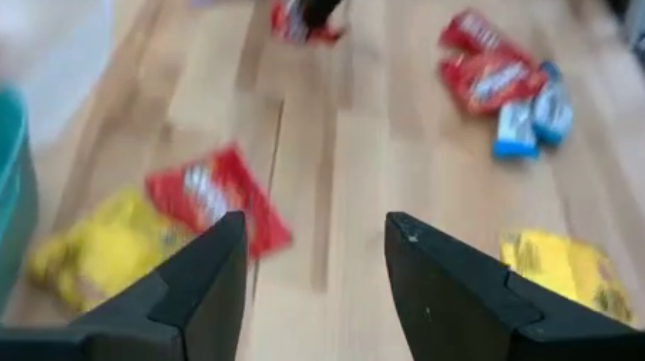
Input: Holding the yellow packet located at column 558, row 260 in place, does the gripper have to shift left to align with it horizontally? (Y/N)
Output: N
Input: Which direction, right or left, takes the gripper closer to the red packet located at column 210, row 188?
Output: left
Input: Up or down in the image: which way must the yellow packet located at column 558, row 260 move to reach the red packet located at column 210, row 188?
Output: up
